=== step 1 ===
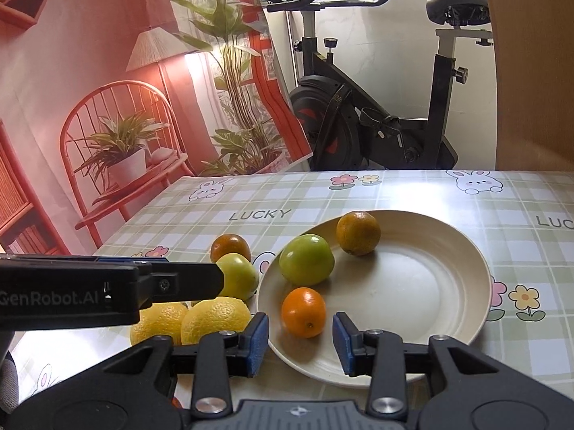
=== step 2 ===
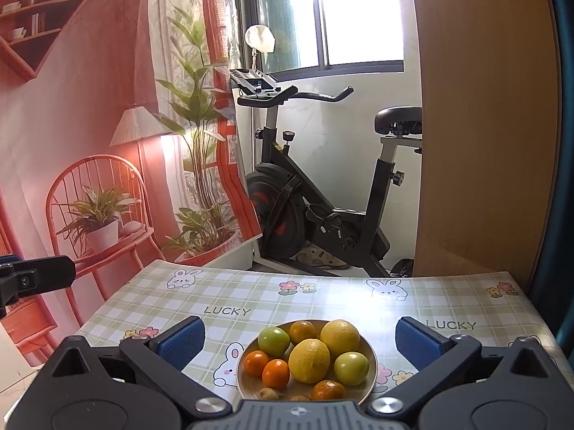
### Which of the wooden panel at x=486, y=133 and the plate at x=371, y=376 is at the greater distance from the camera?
the wooden panel

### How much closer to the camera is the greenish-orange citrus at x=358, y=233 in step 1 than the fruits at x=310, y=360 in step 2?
8.7 cm

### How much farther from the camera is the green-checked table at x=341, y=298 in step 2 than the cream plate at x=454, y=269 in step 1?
31.9 cm

